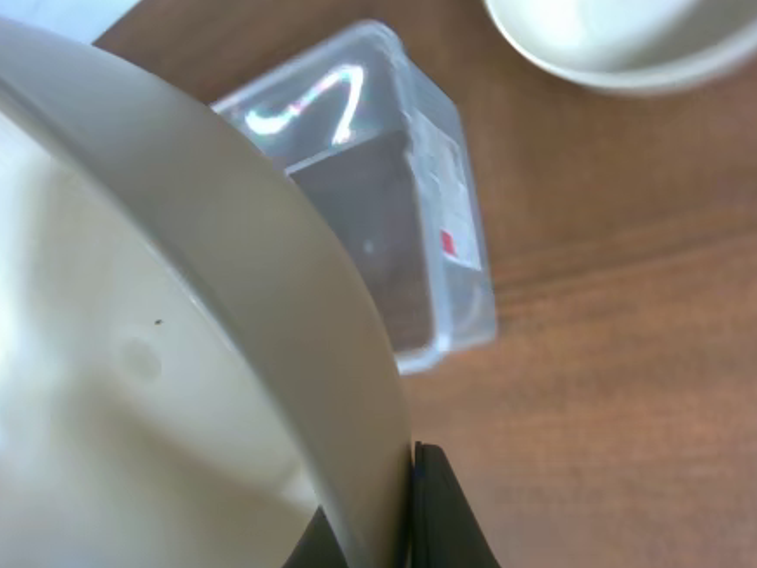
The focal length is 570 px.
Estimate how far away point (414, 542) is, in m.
0.07
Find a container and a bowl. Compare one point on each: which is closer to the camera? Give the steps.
Container: pixel (346, 117), depth ~ 38.9 cm
Bowl: pixel (636, 28), depth ~ 32.0 cm
Comparison: 32.0 < 38.9
Closer to the camera: bowl
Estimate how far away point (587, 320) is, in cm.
32.5
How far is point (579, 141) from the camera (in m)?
0.33
